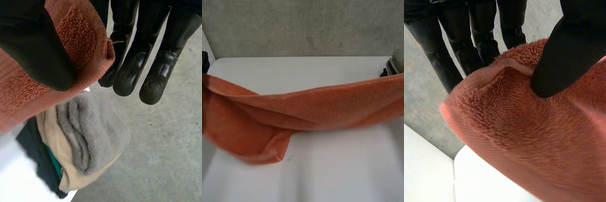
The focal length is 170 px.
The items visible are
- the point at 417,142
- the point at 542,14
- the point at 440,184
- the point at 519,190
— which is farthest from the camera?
the point at 542,14

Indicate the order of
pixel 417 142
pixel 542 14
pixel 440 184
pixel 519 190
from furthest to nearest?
1. pixel 542 14
2. pixel 417 142
3. pixel 440 184
4. pixel 519 190

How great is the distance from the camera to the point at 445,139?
73.7cm

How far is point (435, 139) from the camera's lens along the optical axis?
72.1cm

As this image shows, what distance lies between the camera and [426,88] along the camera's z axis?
26.14 inches

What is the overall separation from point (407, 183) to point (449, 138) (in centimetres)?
30.7

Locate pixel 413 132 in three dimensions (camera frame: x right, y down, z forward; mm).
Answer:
(-367, 128, 658)

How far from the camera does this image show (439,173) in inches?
22.65

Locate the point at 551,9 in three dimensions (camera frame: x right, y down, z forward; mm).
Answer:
(217, -423, 763)

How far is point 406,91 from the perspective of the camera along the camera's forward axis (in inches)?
25.29

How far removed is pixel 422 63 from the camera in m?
0.638

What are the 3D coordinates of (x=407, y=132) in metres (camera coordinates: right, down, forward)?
(-0.375, 0.122, 0.628)

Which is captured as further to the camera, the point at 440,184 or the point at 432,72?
the point at 432,72

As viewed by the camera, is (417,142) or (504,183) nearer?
(504,183)

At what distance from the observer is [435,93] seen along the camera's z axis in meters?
0.679

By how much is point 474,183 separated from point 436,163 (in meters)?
0.188

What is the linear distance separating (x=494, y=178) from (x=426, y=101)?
41.6cm

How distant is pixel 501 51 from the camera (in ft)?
2.412

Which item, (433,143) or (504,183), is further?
(433,143)

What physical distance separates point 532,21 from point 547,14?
8.6cm

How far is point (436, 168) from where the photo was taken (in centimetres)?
58.6

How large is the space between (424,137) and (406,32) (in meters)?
0.417

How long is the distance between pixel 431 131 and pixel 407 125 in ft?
0.317
